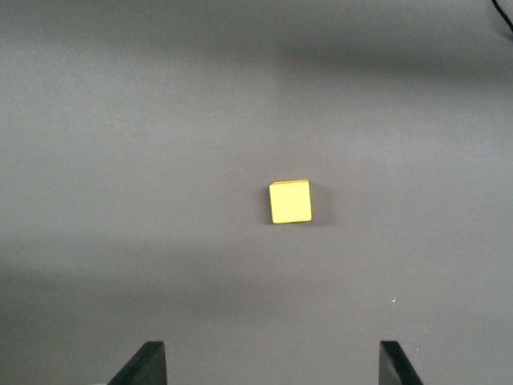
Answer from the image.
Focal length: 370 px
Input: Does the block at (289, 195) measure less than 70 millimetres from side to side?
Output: yes
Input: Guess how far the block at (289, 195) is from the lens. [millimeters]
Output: 464 millimetres
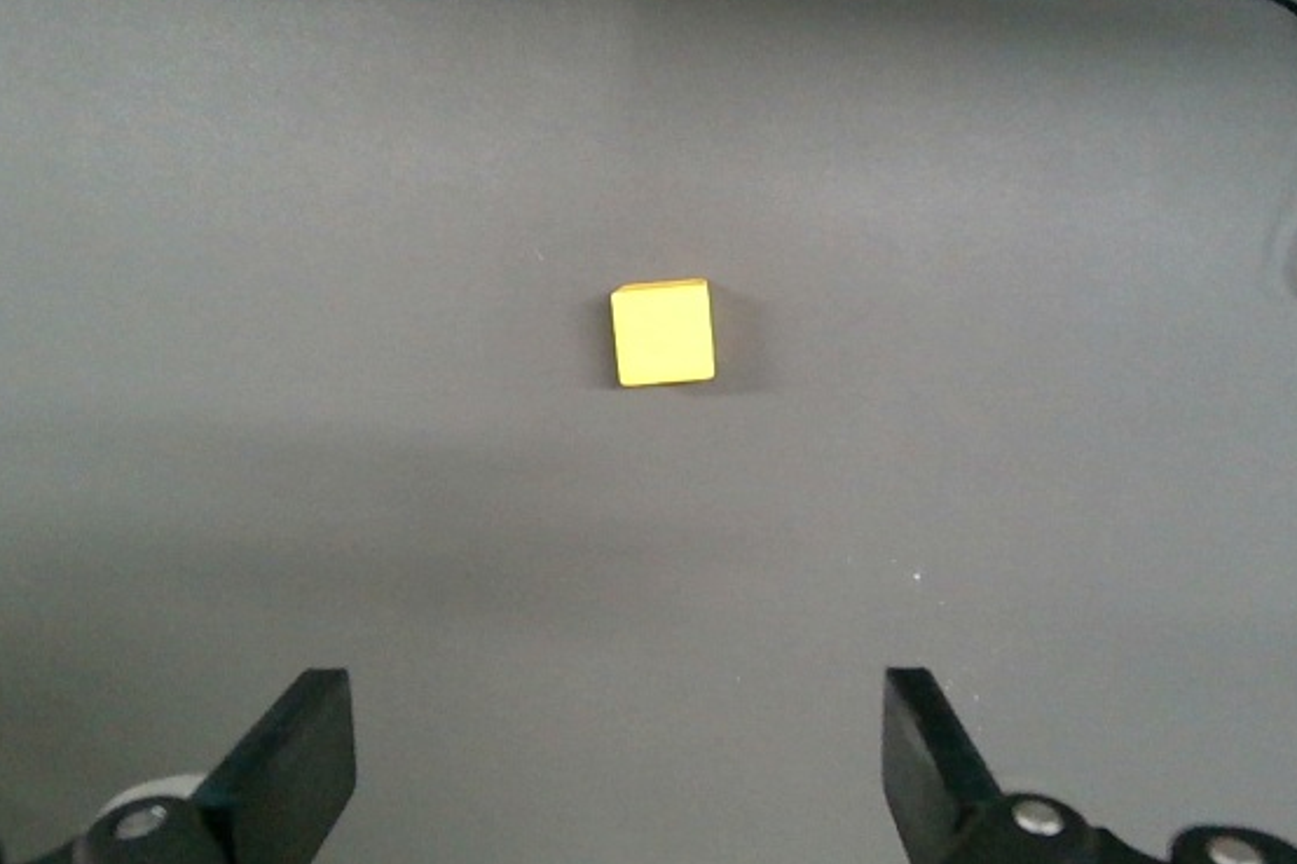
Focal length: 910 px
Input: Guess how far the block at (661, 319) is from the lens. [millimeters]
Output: 469 millimetres
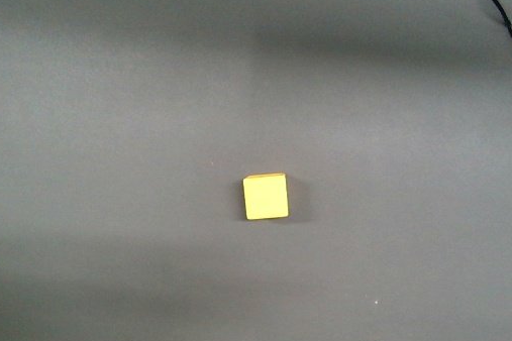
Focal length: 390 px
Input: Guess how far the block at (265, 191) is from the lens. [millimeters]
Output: 465 millimetres
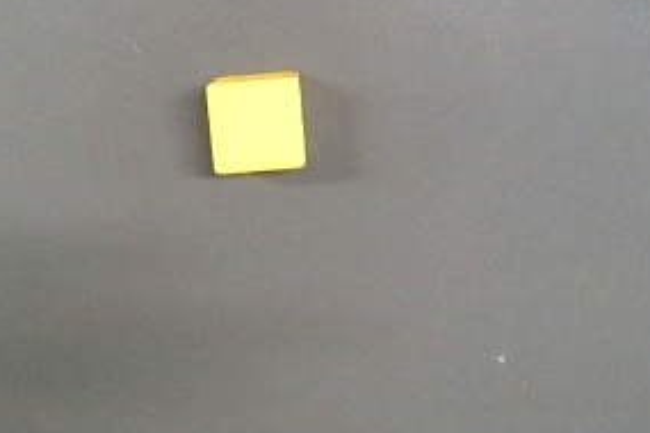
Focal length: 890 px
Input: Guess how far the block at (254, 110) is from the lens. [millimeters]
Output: 474 millimetres
